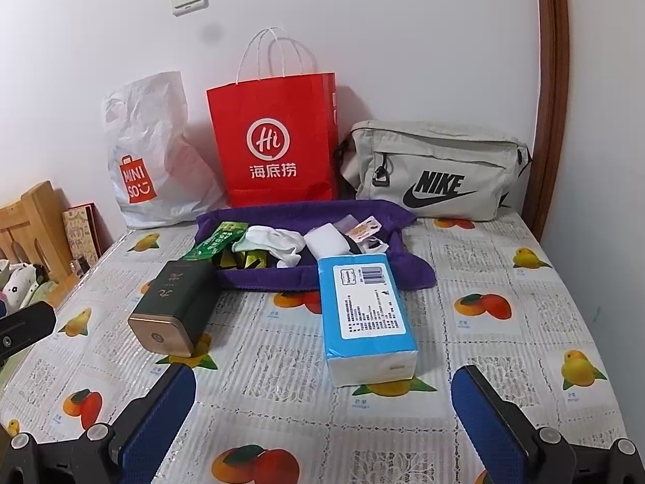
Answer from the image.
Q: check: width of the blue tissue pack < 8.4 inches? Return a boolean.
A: true
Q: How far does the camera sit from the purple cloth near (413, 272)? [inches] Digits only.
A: 16.8
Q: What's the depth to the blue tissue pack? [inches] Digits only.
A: 11.5
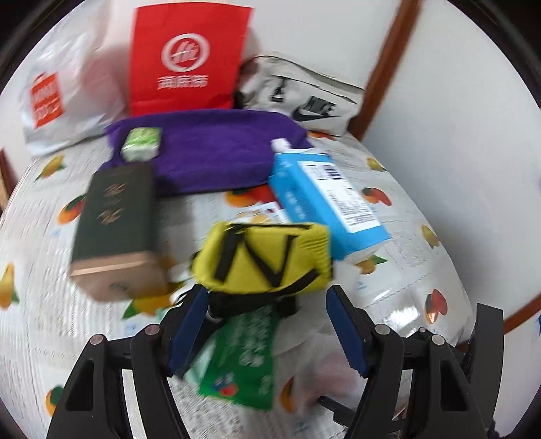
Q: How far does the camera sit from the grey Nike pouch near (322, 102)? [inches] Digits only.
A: 16.6
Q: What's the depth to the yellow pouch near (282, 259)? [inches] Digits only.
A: 5.9
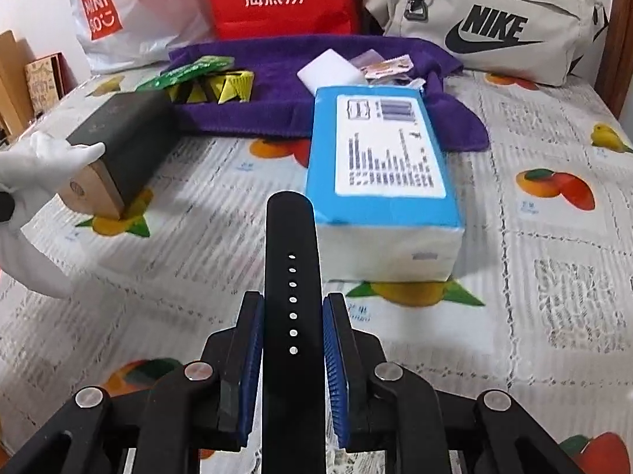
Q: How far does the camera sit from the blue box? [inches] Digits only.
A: 7.9
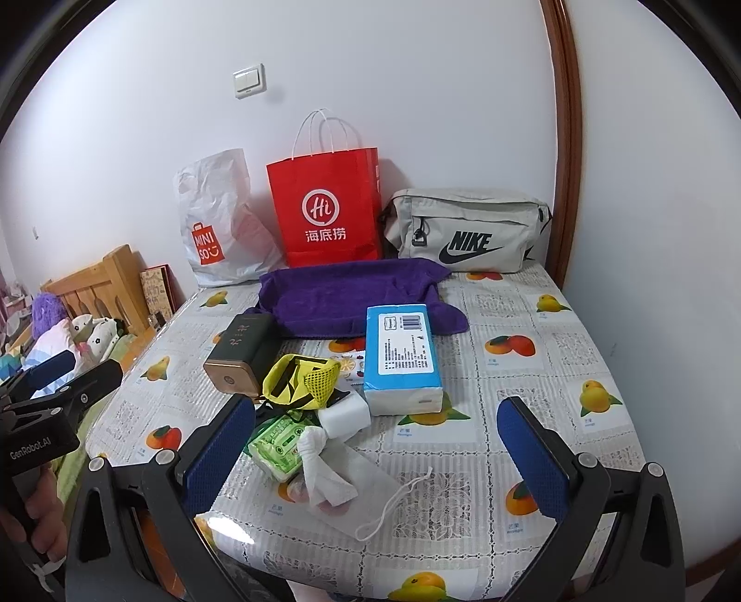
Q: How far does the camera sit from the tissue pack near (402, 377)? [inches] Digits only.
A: 12.5
